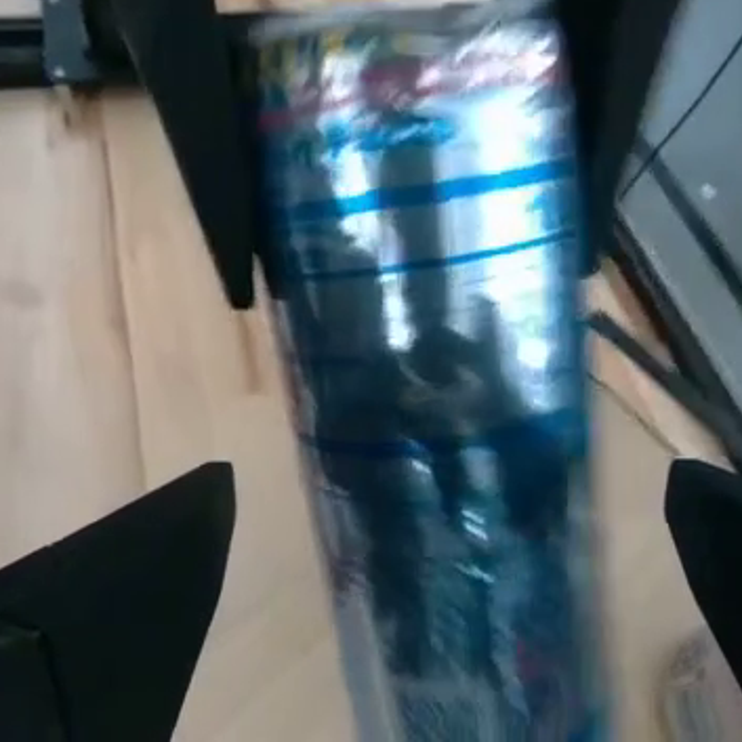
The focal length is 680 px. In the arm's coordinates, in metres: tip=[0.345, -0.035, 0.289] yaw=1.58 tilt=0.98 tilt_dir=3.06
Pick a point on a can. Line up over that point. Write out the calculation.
Can: pixel (431, 385)
Going straight down, the gripper lands at: (459, 483)
Offset right in the image ≈ -0.007 m
Offset up in the image ≈ 0.006 m
Image right, in the arm's axes = (cos(yaw), sin(yaw)) = (cos(1.58), sin(1.58)) = (-0.009, 1.000)
Image up, in the arm's axes = (-sin(yaw), cos(yaw)) = (-1.000, -0.009)
Move = offset right × image right + offset up × image up = -0.007 × (-0.009, 1.000) + 0.006 × (-1.000, -0.009) = (-0.006, -0.007) m
Target = tip + move = (0.345, -0.035) + (-0.006, -0.007) = (0.339, -0.042) m
Distance to move = √((-0.006)² + (-0.007)²) = 0.009 m
Lined up already (within 0.02 m)? 0.009 < 0.02, so yes
